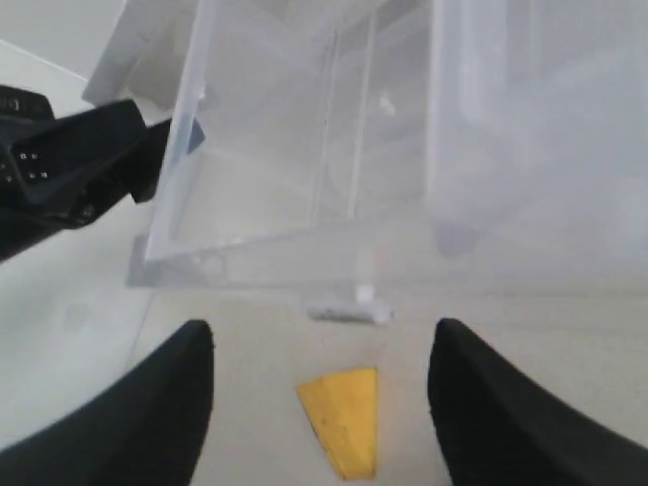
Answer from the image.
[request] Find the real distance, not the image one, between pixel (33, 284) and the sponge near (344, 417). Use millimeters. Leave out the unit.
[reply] 706
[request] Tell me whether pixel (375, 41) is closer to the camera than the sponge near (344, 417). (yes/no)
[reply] yes
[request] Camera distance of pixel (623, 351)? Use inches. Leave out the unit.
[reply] 8.7
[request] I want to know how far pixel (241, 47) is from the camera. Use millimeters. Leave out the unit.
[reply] 247
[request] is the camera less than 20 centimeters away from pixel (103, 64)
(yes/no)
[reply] no
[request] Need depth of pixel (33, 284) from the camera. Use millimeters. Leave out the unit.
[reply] 828
